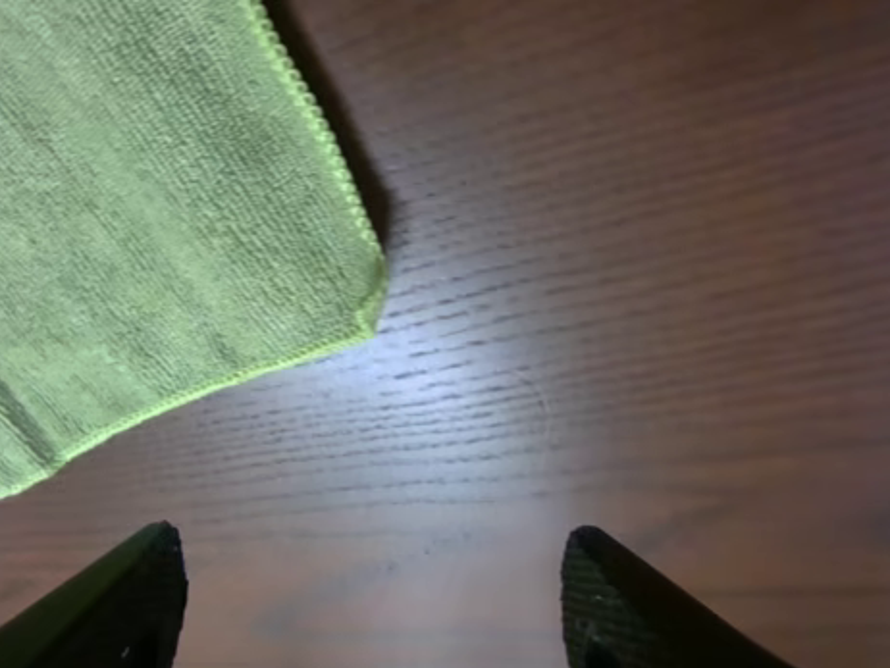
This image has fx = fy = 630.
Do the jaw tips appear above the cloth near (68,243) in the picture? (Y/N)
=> N
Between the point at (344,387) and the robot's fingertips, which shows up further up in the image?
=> the point at (344,387)
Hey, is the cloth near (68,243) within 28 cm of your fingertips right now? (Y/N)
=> Y
